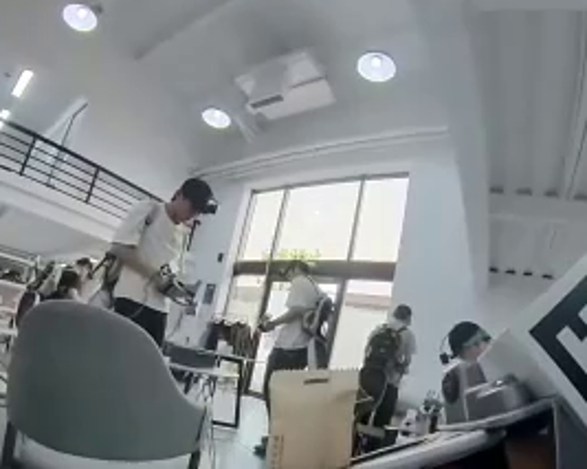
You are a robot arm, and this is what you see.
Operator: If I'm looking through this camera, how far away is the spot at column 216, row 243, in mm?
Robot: around 6708 millimetres
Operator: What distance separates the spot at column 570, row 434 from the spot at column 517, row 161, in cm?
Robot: around 294.2 centimetres
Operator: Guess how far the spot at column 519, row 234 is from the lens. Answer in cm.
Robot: around 325.9 centimetres
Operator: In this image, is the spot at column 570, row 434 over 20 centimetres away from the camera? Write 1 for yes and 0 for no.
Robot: 0
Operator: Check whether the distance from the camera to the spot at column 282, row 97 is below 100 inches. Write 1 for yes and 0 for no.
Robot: 0
